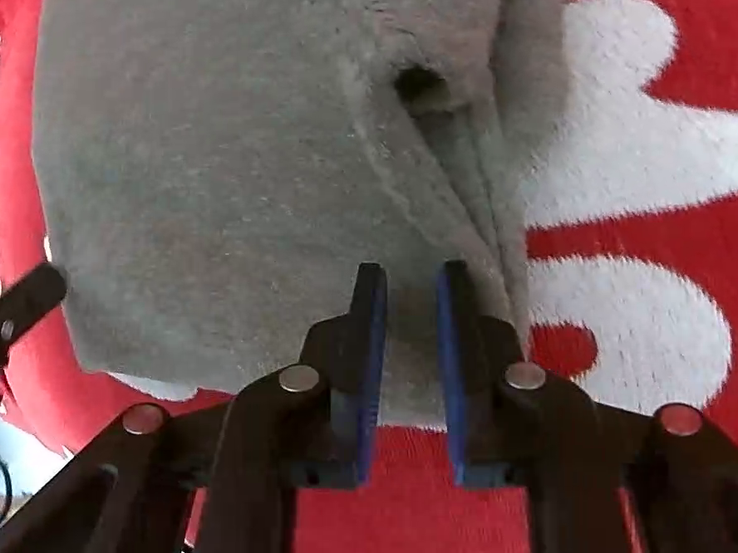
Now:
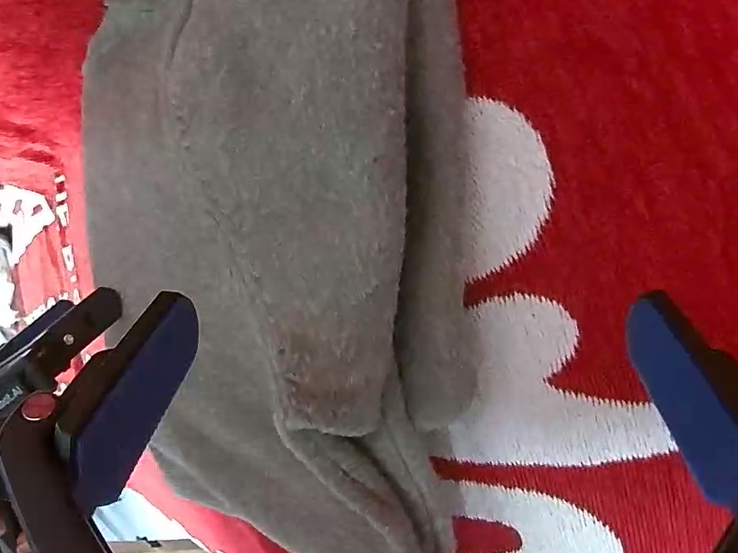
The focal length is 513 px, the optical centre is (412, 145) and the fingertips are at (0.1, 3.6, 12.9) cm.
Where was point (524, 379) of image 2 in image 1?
[616, 94]
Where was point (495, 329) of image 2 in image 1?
[582, 36]
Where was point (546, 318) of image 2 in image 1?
[640, 19]
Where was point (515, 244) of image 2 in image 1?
out of view
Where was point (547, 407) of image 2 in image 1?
[642, 128]
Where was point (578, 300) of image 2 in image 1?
out of view
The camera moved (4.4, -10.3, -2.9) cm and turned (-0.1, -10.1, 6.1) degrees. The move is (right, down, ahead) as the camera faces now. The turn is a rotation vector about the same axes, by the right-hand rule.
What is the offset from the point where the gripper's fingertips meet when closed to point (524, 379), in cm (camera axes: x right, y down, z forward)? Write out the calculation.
In image 1: (616, 94)
Lens distortion: too large to triangulate
Depth ≈ 15.8 cm
Right of the camera ≈ 3.8 cm
Down from the camera ≈ 7.9 cm
From the fingertips = (right, down, depth) - fingertips = (3.8, 7.9, 15.8) - (0.1, 3.6, 12.9) = (3.7, 4.3, 2.9) cm
If I closed now, would that point be between the fingertips? no
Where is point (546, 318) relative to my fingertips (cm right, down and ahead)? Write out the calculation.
In image 1: (640, 19)
Lens distortion: too large to triangulate
Depth ≈ 15.5 cm
Right of the camera ≈ 4.3 cm
Down from the camera ≈ 5.6 cm
From the fingertips = (right, down, depth) - fingertips = (4.3, 5.6, 15.5) - (0.1, 3.6, 12.9) = (4.2, 2.0, 2.6) cm
If I closed now, would that point be between the fingertips? no
